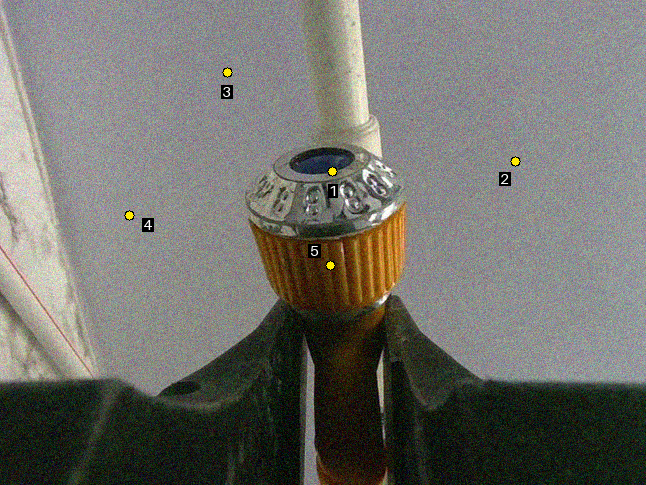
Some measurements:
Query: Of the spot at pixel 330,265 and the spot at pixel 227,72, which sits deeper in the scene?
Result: spot at pixel 227,72
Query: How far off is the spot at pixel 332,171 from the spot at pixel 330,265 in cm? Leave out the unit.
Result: 2.2
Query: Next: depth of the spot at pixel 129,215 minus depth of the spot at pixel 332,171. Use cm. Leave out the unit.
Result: 52.0
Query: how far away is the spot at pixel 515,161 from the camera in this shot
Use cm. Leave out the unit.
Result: 58.5
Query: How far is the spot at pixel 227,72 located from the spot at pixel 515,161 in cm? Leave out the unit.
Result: 40.3
